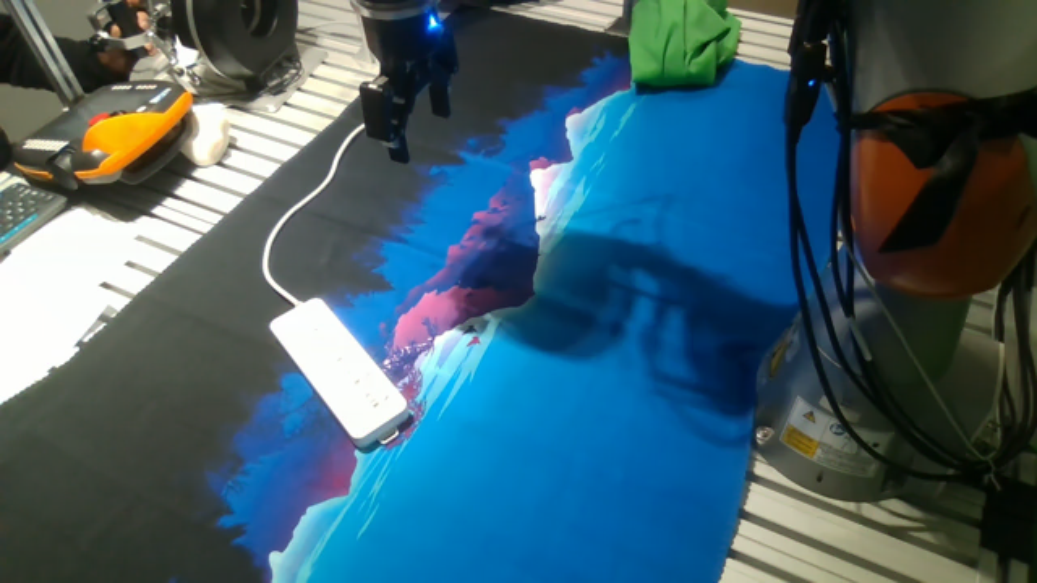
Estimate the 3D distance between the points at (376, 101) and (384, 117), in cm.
1.8
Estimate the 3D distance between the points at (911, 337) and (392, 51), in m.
0.539
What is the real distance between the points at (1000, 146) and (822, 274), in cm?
26.0
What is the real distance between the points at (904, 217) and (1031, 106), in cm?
9.3
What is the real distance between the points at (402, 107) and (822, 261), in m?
0.441
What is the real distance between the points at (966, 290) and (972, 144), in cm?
9.8
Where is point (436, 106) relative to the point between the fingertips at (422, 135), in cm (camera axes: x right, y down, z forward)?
1.4, -3.7, 1.8
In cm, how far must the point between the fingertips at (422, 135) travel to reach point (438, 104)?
4.4
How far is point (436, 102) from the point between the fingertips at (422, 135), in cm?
4.5
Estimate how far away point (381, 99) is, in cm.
72.2
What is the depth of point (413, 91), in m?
0.760
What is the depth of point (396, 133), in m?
0.768
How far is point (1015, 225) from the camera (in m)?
0.470
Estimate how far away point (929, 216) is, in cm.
48.1
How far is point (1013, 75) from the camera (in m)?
0.441
